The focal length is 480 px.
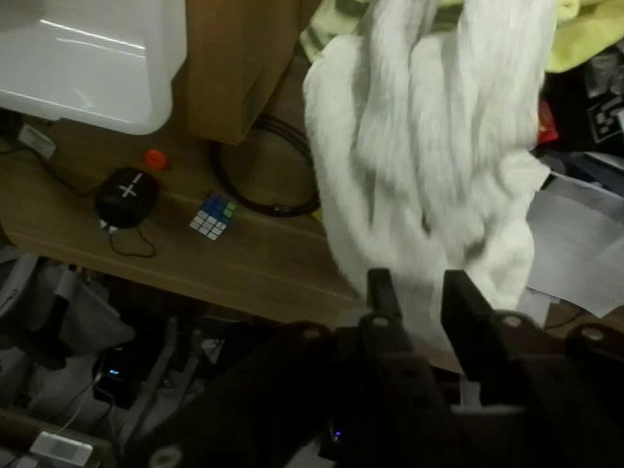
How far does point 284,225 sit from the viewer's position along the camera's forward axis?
92.9cm

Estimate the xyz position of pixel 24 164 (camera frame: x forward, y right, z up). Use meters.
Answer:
(0.977, -0.572, 0.138)

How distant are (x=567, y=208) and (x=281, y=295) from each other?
0.619 metres

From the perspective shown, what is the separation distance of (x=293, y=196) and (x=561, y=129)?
0.448 m

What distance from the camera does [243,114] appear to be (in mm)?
467

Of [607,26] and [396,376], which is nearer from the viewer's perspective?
[396,376]

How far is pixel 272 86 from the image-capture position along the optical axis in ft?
1.887

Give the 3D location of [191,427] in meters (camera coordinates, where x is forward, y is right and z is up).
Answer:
(0.089, -0.022, -0.036)

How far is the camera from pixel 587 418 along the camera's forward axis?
81mm

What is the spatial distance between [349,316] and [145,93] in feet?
2.569

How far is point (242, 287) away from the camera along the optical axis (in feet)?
3.610

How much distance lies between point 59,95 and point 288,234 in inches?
23.33

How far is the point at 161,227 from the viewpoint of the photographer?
1017 mm

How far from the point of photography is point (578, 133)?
2.086 ft

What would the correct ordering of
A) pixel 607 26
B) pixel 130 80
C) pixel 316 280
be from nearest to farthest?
1. pixel 130 80
2. pixel 607 26
3. pixel 316 280

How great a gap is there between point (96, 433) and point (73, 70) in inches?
101.19

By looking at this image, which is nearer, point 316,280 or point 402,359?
point 402,359

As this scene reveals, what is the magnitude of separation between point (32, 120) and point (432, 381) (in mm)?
987

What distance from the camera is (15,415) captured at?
2222mm

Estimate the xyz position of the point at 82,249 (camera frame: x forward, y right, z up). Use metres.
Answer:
(1.132, -0.531, -0.036)

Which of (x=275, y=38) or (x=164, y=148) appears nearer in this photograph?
(x=275, y=38)

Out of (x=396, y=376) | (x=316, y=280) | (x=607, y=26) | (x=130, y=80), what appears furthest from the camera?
(x=316, y=280)

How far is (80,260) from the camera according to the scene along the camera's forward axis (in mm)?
1166
